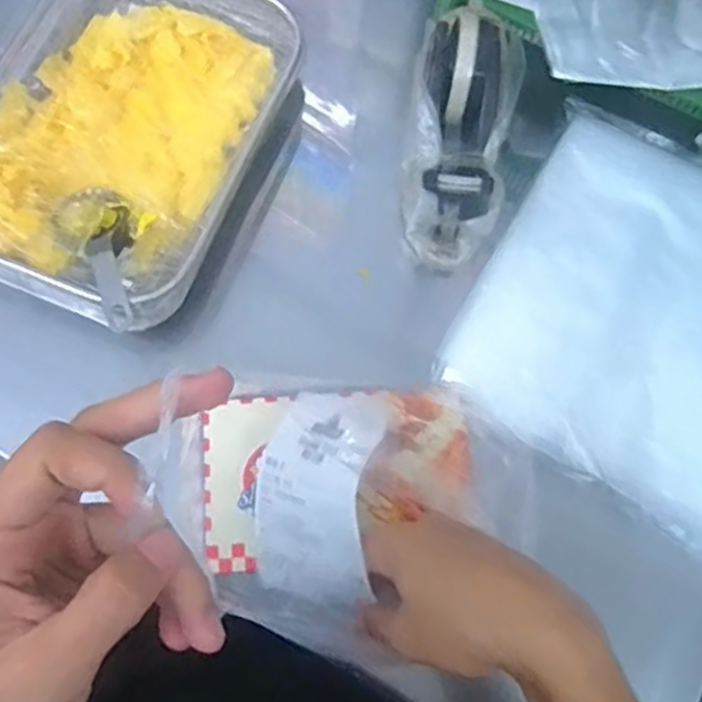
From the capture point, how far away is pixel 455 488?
0.475 metres

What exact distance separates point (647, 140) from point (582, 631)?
1.417 ft

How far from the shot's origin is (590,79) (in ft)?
1.889

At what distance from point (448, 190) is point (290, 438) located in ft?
0.703

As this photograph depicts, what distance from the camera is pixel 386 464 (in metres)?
0.480

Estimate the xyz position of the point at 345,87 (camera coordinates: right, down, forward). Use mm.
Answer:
(-7, -282, 756)

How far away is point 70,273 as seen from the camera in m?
0.507

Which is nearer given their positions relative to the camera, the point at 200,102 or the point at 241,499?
the point at 241,499

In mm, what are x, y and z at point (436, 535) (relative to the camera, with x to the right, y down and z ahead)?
(44, 95, 386)

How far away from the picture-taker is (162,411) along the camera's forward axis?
25.0 centimetres

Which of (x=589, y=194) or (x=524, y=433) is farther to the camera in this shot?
(x=589, y=194)

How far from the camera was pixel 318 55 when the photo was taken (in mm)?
759

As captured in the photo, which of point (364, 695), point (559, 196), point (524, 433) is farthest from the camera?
point (559, 196)

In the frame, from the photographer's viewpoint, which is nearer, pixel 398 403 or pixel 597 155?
pixel 398 403

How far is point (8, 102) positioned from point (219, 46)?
0.175 meters

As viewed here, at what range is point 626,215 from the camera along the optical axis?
0.587 m

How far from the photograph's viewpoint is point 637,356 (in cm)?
55.7

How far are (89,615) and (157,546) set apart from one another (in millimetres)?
32

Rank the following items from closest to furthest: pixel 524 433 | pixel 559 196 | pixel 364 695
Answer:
pixel 364 695
pixel 524 433
pixel 559 196

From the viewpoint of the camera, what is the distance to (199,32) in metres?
0.592

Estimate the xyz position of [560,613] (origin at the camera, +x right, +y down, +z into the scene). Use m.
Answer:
(0.095, 0.119, 0.344)

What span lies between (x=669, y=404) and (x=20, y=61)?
565 mm

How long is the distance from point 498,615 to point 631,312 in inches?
11.84
